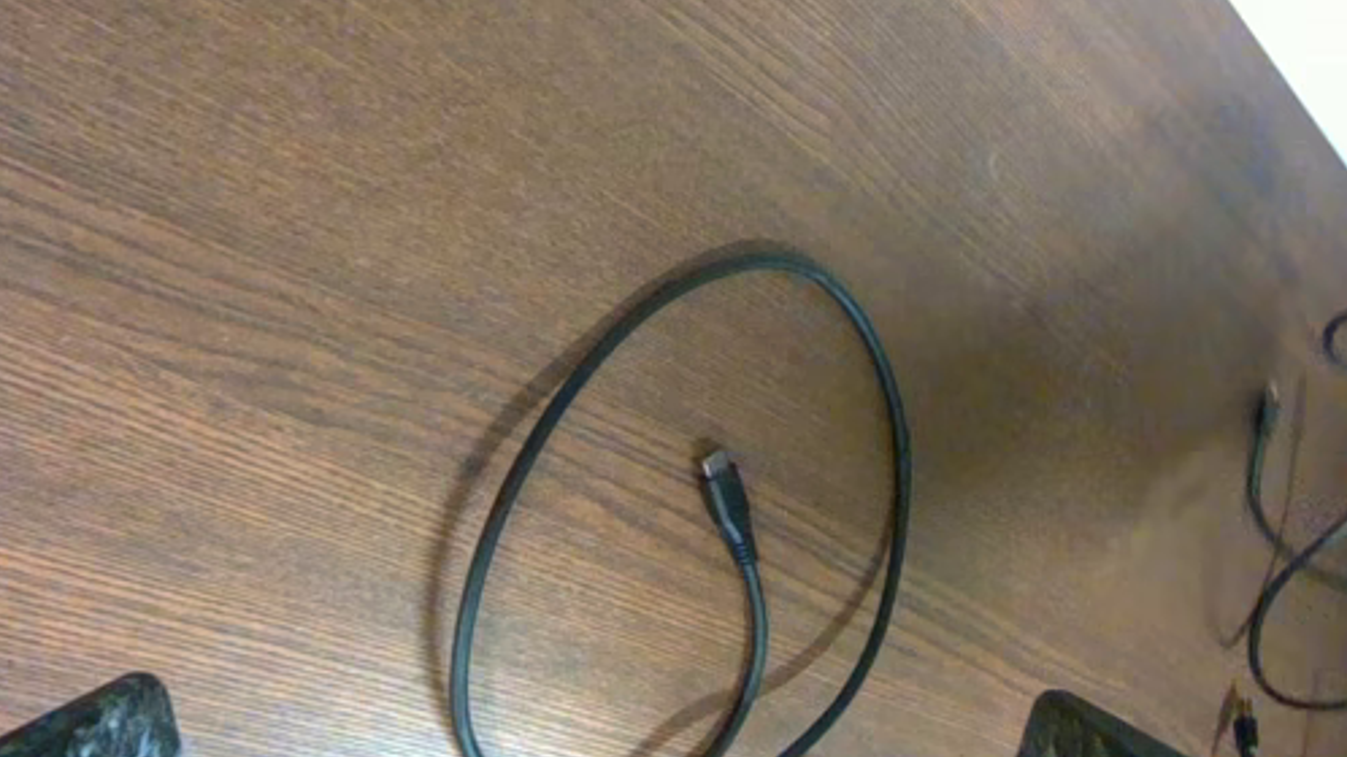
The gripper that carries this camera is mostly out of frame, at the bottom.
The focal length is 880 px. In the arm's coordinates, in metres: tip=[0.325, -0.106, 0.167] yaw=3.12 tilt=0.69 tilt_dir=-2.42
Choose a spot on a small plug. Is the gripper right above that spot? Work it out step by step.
Small plug: at (726, 490)
Spot straight below the gripper: (281, 531)
Error right in the image ≈ 0.153 m
Error up in the image ≈ 0.007 m
Image right, in the arm's axes = (cos(yaw), sin(yaw)) = (cos(3.12), sin(3.12)) = (-1.000, 0.022)
Image up, in the arm's axes = (-sin(yaw), cos(yaw)) = (-0.022, -1.000)
Move = error right * image right + error up * image up = 0.153 * (-1.000, 0.022) + 0.007 * (-0.022, -1.000) = (-0.153, -0.004) m
Goal = tip + move = (0.325, -0.106) + (-0.153, -0.004) = (0.172, -0.110) m
Length of the move = sqrt((-0.153)^2 + (-0.004)^2) = 0.153 m
Lined up (within 0.02 m)? 0.153 >= 0.02, so no
